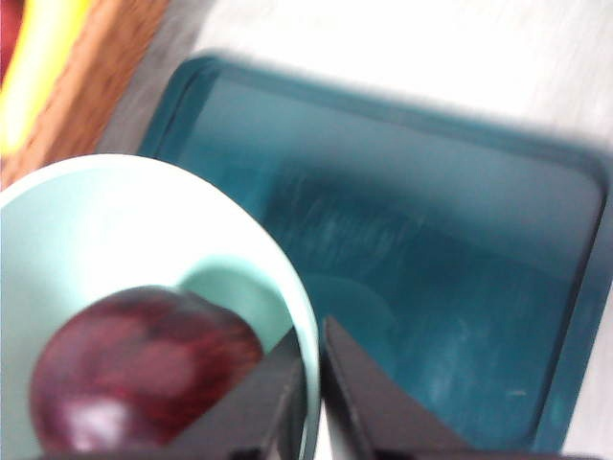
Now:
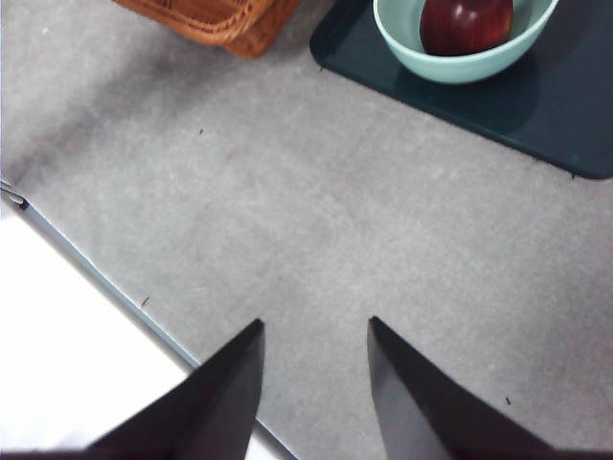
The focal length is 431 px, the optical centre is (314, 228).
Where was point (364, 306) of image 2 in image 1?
out of view
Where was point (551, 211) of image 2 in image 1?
out of view
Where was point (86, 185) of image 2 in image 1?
out of view
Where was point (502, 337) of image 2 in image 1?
out of view
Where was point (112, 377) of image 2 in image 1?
out of view
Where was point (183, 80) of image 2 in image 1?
out of view
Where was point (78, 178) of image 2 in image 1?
out of view
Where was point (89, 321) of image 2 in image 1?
out of view
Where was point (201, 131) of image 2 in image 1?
out of view
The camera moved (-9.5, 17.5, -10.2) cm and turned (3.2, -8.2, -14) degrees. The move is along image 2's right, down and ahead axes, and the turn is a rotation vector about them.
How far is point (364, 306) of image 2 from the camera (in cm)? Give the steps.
Same point in image 1: out of view, so can't triangulate
Depth by eye ≈ 29.6 cm
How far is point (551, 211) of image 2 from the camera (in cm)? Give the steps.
Same point in image 1: out of view, so can't triangulate
Depth by eye ≈ 28.0 cm
